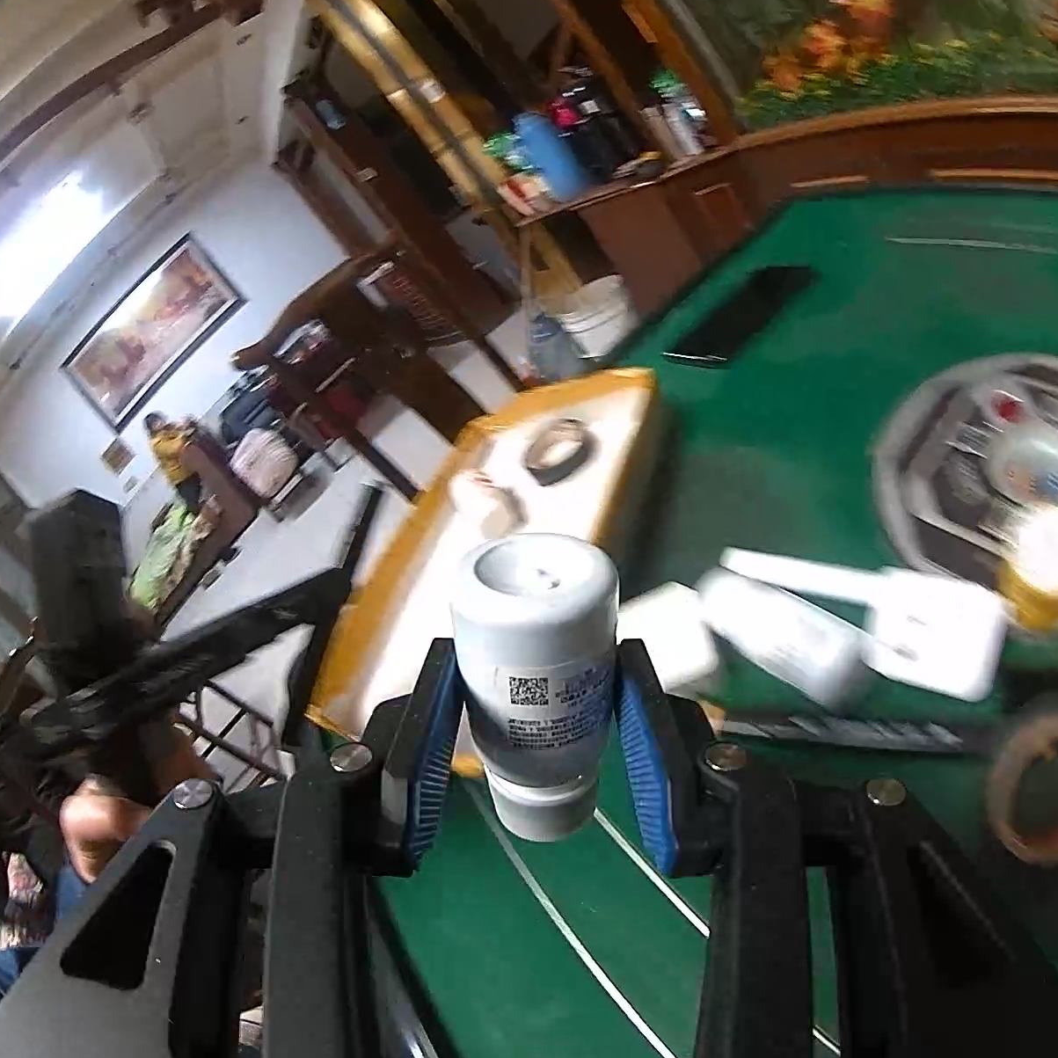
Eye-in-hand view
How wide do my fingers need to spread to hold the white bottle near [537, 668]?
About 1.2 inches.

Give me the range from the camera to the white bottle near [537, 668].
About 3.9 inches.

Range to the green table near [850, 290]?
About 15.0 inches.

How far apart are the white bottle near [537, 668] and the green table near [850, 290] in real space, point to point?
About 17.7 inches.

